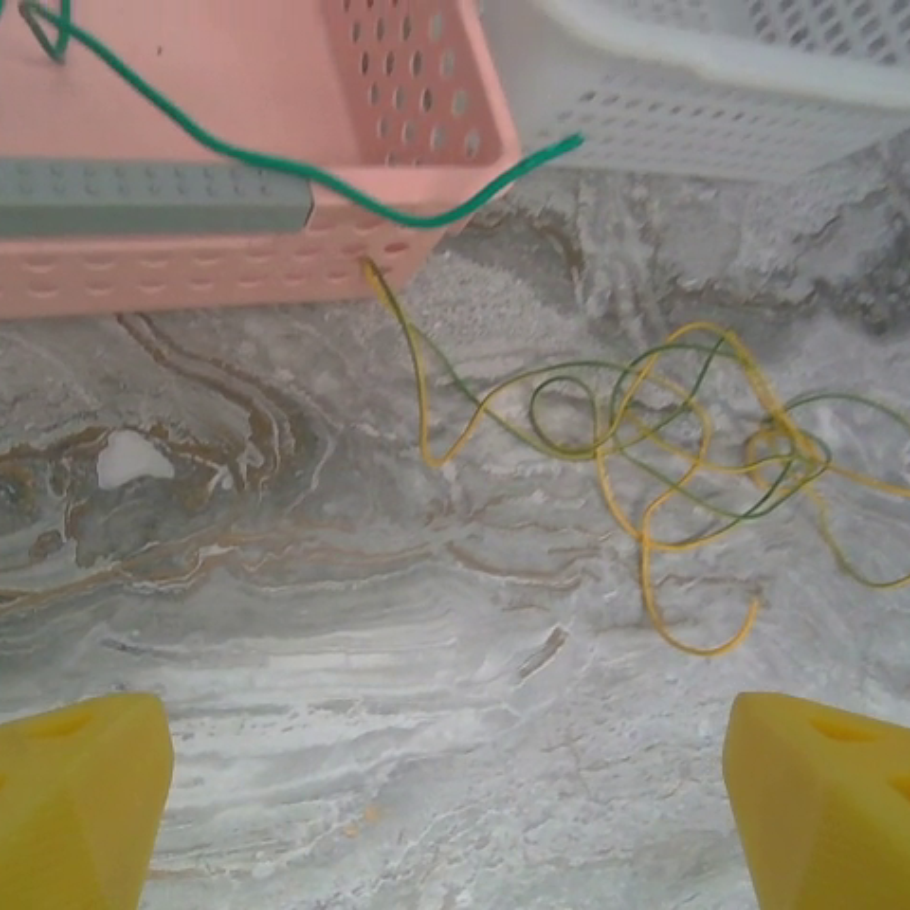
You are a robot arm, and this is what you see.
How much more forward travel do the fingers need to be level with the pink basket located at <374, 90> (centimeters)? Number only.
24.1
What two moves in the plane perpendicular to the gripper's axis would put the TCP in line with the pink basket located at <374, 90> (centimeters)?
left by 2.7 and up by 7.6
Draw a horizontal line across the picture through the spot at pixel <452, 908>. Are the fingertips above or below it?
above
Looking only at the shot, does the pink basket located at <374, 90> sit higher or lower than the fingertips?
higher
